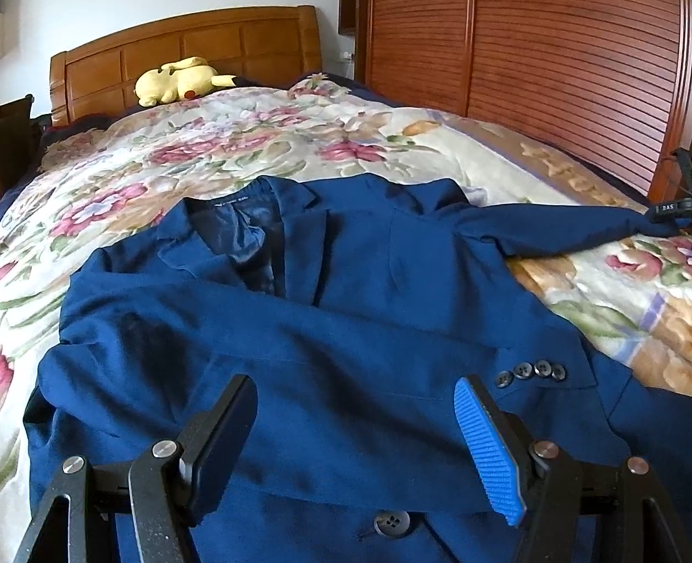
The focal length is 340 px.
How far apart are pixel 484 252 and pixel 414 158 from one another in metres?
0.34

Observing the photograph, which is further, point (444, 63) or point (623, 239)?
point (444, 63)

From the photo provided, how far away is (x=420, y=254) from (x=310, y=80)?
4.645 ft

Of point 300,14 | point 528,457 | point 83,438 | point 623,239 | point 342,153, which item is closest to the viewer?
point 528,457

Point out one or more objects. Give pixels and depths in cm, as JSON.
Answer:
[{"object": "headboard", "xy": [185, 50], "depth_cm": 123.3}, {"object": "wardrobe", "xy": [520, 50], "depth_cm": 67.6}]

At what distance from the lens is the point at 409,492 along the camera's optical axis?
0.492 feet

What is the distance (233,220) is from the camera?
0.41 metres

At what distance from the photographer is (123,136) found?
39.13 inches

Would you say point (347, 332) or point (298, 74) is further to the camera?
point (298, 74)

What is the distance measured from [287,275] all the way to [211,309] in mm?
82

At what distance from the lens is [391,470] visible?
0.16 meters

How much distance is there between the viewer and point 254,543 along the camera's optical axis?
125mm

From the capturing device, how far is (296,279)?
31.6 centimetres

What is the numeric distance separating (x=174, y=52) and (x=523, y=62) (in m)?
1.48

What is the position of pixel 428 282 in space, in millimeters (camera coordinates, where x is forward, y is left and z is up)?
(300, -73, -1)

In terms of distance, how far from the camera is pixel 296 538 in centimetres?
12.9

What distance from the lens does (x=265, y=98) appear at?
1.20 meters

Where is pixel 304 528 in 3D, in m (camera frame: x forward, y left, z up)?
(0.135, 0.021, -0.120)
